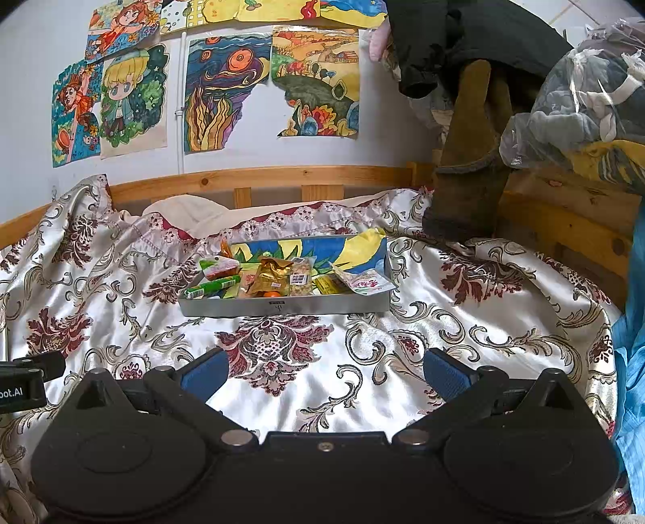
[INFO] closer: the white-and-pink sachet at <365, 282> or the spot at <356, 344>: spot at <356, 344>
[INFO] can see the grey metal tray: YES
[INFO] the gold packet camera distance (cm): 49.7
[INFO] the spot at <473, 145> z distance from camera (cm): 42.7
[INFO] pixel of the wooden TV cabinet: Not in this picture
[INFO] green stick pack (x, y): <210, 287>
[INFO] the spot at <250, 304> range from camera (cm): 45.4
